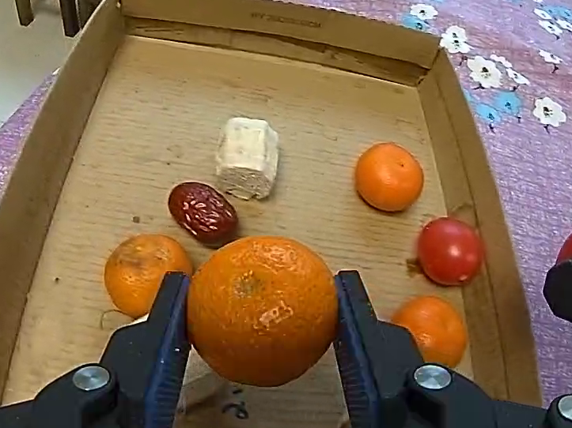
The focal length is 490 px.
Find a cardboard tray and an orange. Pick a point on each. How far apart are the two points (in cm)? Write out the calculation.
Cardboard tray: pixel (284, 13), depth: about 27.8 cm
Orange: pixel (262, 311), depth: about 10.0 cm
Difference across the image: about 11.9 cm
Depth difference = 27.8 - 10.0 = 17.8 cm
Distance = sqrt(difference across the image^2 + depth difference^2) = sqrt(11.9^2 + 17.8^2) = 21.4 cm
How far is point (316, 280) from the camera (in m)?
0.108
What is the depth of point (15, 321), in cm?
16.6
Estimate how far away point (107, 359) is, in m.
0.085
